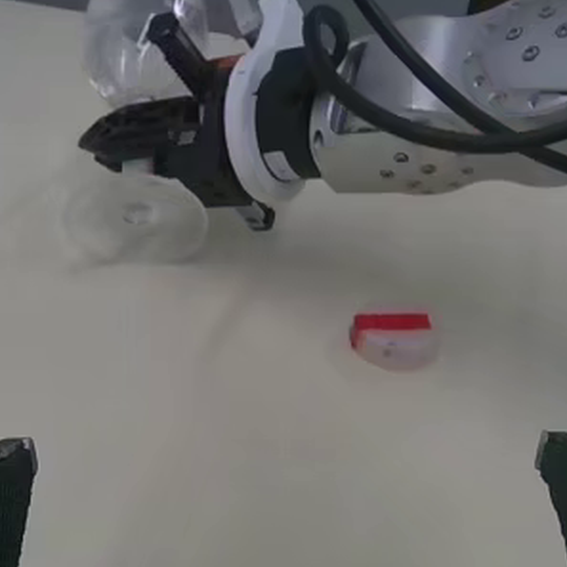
need width of the red cap seen at x=394, y=336
Give it in m.

Close to 0.040 m.

What's the camera depth reading for the red cap seen at x=394, y=336, in m?

The depth is 0.339 m.

